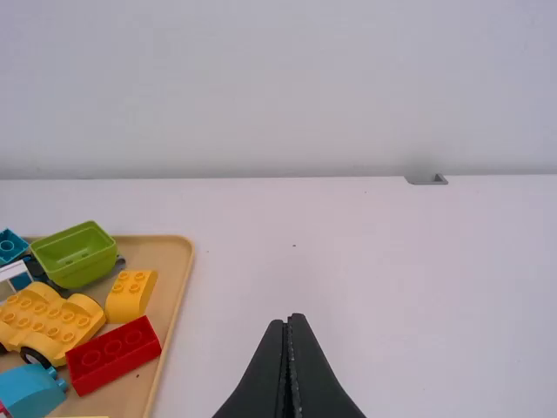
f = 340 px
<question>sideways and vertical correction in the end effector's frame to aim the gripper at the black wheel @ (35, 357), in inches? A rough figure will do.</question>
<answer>8 to the left, 6 down</answer>
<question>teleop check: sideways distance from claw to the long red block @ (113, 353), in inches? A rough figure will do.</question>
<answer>5 to the left</answer>
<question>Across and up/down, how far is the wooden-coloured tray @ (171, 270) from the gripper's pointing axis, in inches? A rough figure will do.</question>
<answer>5 to the left, 6 down</answer>
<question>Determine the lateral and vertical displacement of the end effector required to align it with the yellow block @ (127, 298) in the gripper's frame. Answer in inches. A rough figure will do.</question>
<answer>6 to the left, 6 down</answer>
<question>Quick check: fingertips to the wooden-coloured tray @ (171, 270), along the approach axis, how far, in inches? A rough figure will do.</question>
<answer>10</answer>
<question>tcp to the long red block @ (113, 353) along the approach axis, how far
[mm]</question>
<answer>120</answer>
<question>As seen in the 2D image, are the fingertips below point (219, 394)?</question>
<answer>no</answer>
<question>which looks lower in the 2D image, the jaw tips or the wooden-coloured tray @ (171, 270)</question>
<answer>the jaw tips</answer>
